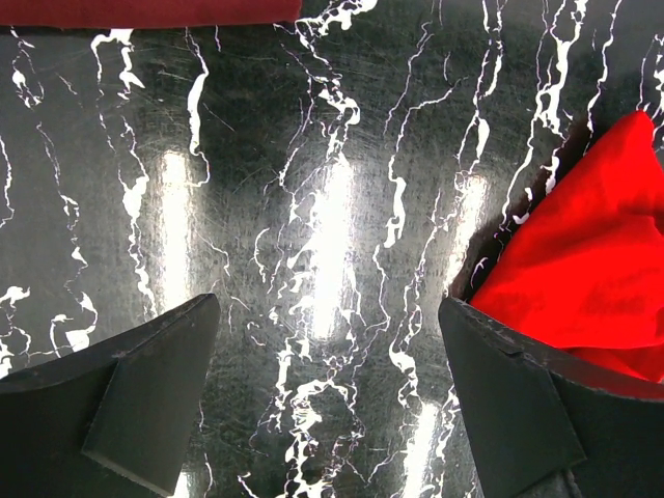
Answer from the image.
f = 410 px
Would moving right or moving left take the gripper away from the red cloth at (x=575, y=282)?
left
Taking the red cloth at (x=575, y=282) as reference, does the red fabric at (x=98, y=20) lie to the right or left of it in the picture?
left
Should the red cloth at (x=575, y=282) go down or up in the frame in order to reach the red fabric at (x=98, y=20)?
up
